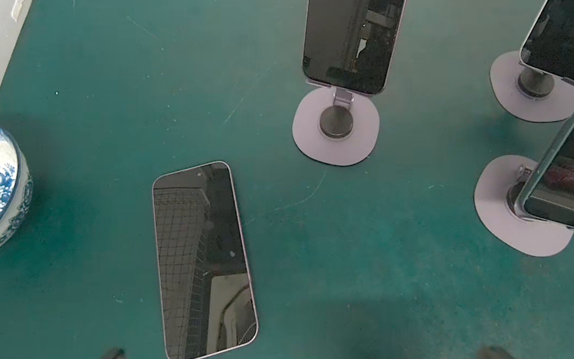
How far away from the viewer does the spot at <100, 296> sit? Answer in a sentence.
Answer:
From the viewpoint of this photo, the spot at <100, 296> is 30.5 cm away.
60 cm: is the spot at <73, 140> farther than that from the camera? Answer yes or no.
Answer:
No
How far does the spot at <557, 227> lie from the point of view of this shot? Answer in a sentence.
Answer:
The spot at <557, 227> sits 29.5 cm from the camera.
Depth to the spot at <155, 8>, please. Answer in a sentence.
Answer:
As far as I can tell, the spot at <155, 8> is 42.7 cm from the camera.
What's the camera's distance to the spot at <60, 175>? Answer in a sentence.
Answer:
As far as I can tell, the spot at <60, 175> is 35.2 cm from the camera.
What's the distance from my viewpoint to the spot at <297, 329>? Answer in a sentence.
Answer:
From the viewpoint of this photo, the spot at <297, 329> is 28.3 cm away.
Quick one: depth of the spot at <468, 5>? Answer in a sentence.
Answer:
The camera sees the spot at <468, 5> at a depth of 39.9 cm.
